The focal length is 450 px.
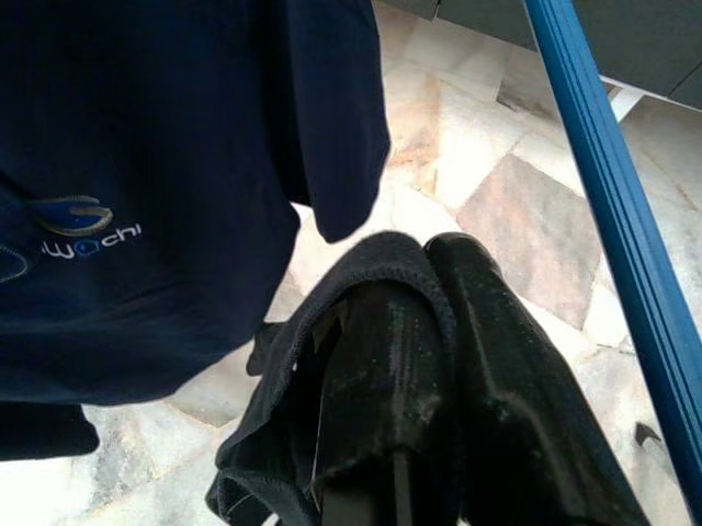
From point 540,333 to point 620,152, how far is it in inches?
2.40

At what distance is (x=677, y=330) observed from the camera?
3.15 inches

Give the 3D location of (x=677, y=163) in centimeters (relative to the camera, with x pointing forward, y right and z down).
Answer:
(92.1, 67.4, -19.5)

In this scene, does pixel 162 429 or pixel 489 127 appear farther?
pixel 489 127

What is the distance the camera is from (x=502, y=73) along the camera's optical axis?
0.978 meters

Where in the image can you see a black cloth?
(330, 439)

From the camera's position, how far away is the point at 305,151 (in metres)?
0.239

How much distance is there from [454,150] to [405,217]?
187 mm

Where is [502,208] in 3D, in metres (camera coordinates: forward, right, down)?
(0.861, 0.292, -0.095)

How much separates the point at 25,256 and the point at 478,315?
230mm

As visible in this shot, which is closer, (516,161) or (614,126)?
(614,126)

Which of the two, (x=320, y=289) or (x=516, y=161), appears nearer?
(x=320, y=289)

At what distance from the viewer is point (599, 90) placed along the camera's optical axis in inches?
4.72

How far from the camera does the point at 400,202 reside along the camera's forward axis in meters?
0.850

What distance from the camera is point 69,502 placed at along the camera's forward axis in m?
0.642

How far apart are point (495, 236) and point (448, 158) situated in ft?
0.605

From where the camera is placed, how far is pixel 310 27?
0.612 ft

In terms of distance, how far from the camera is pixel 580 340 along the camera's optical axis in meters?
0.781
